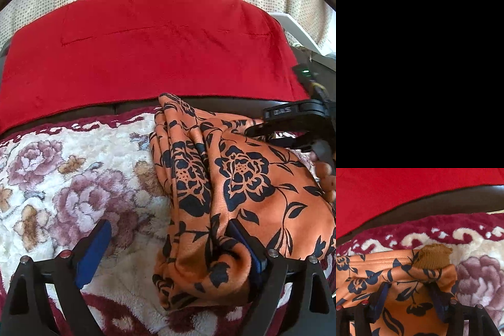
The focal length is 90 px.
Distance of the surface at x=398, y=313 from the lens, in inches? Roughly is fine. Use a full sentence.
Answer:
The surface at x=398, y=313 appears at a camera distance of 3 in.
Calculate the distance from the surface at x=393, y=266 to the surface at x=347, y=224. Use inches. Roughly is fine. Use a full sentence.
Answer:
In the real scene, the surface at x=393, y=266 and the surface at x=347, y=224 are separated by 11 in, point to point.
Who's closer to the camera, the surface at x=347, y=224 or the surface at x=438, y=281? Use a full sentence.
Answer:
Between the surface at x=347, y=224 and the surface at x=438, y=281, the lens is nearest to the surface at x=438, y=281.
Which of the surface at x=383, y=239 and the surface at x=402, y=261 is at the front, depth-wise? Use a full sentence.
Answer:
Between the surface at x=402, y=261 and the surface at x=383, y=239, the nearer to the camera turns out to be the surface at x=402, y=261.
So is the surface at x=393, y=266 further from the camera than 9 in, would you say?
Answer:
Nope.
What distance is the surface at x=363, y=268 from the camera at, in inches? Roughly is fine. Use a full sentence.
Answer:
Looking through the camera, the surface at x=363, y=268 is about 5 in away.
